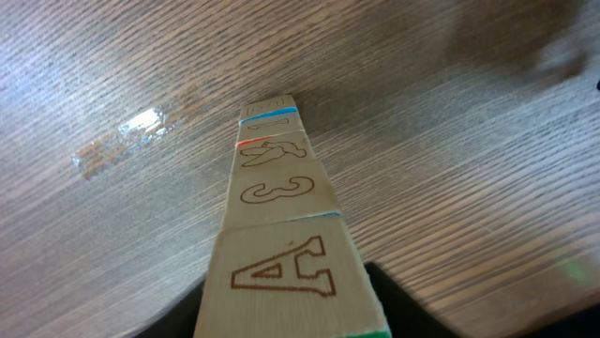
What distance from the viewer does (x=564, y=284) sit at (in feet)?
0.933

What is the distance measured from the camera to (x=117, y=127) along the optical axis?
17.6cm

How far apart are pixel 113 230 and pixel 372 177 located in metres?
0.180

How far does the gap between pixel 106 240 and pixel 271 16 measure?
182mm

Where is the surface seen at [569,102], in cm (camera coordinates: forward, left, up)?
(20.2, -18.1, 4.5)

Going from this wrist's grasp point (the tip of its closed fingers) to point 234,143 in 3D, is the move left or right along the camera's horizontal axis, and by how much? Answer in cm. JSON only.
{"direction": "left", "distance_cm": 3.9}

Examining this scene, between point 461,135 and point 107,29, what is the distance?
21.9 cm

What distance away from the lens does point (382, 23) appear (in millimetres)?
168

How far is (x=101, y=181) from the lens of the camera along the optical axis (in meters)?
0.189

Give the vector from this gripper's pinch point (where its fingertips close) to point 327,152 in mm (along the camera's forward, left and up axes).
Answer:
(103, -19, 45)

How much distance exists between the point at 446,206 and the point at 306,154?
16.6cm

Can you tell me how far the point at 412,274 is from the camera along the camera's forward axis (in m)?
0.256

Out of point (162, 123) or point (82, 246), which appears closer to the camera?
point (162, 123)

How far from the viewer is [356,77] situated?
0.179 meters

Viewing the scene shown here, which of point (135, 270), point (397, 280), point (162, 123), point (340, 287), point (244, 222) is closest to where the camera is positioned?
point (340, 287)

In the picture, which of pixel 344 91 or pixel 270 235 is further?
pixel 344 91

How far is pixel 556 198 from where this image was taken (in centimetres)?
23.7

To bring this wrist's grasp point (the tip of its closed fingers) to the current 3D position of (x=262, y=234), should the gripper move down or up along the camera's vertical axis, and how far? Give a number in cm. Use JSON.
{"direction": "up", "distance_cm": 1.9}

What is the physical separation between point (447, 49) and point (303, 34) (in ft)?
0.283

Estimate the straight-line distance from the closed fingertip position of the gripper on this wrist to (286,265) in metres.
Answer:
0.037

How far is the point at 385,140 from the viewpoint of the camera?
0.199 meters

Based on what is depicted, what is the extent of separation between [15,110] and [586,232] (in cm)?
42.1

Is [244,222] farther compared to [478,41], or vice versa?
[478,41]

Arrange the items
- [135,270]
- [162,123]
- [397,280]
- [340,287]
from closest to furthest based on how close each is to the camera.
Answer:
1. [340,287]
2. [162,123]
3. [135,270]
4. [397,280]

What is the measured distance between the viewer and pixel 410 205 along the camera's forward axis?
0.224 metres

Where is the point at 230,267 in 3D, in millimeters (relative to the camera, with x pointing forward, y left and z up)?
(65, 15, -21)

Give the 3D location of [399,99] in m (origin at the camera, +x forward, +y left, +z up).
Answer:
(0.188, -0.062, 0.043)
